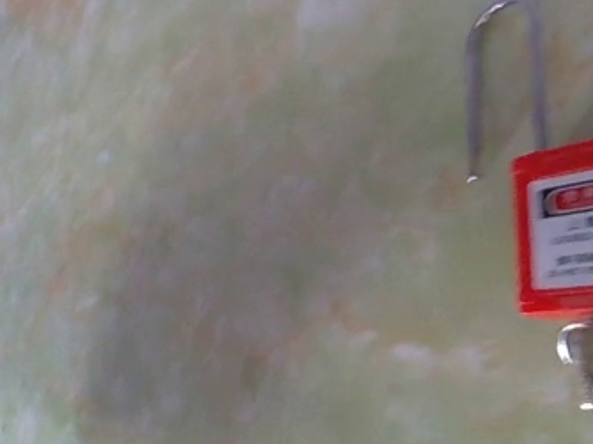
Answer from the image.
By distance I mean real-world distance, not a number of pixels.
- Now find how far pixel 240,267 is from pixel 20,237. No need to be exact.
- Approx. 248 millimeters
- Is pixel 375,84 nearer to the camera than pixel 52,176, or the other way round?
- Pixel 375,84
- Which is closer: pixel 63,318, pixel 240,267?
- Pixel 240,267
- Based on this photo, what's the distance between pixel 4,354 and pixel 212,443? No need to be exact.
- Approx. 245 millimeters
- Depth check: which is nearer the camera, pixel 212,443 or pixel 20,237?
- Pixel 212,443
- Camera-to-pixel 4,354 range? No need to be exact.
- Approx. 484 millimeters
